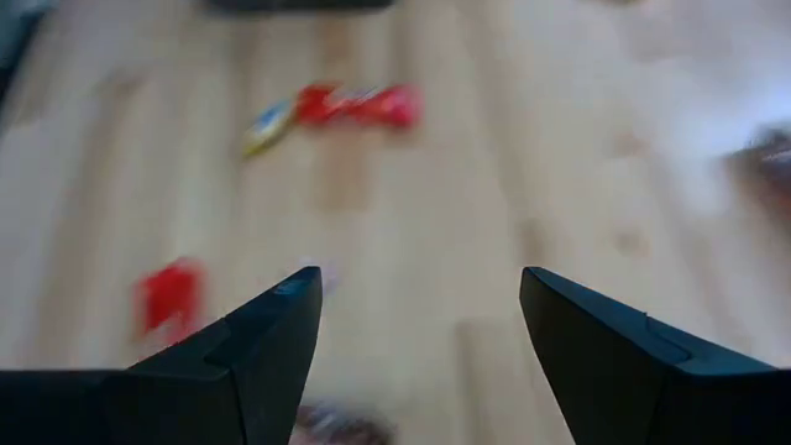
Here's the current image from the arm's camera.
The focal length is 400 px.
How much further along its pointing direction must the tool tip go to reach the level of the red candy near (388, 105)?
about 8.2 inches
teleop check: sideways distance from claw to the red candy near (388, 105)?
left: 0.6 inches
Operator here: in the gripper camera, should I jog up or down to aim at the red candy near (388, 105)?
up
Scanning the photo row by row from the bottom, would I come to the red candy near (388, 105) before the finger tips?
no
